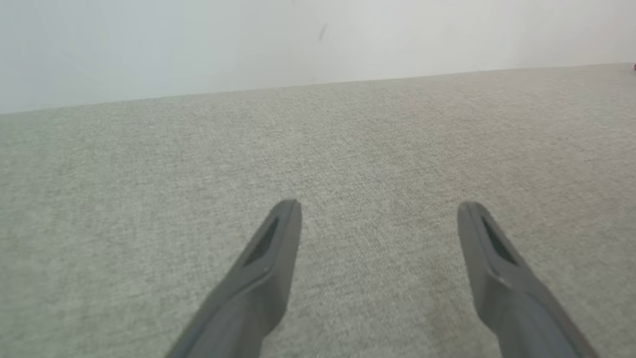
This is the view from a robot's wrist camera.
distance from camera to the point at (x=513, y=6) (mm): 546
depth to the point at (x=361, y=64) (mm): 509
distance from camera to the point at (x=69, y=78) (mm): 408
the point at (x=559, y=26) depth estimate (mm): 594
